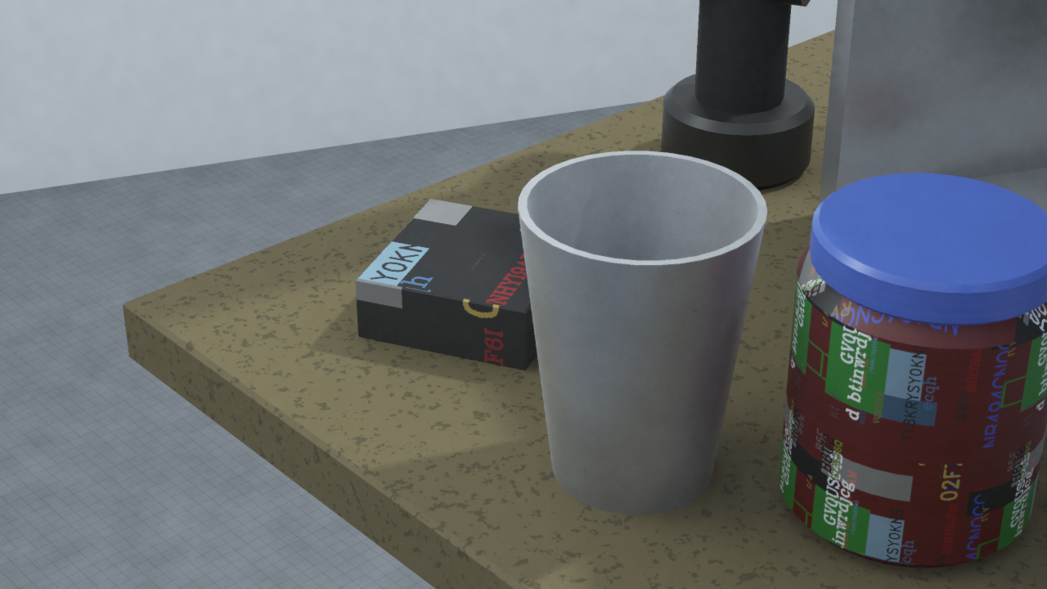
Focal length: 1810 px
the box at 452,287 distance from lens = 72.1 centimetres
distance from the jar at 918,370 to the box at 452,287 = 21.8 centimetres
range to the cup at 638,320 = 58.7 centimetres
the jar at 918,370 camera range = 56.8 centimetres
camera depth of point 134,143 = 295.9 centimetres
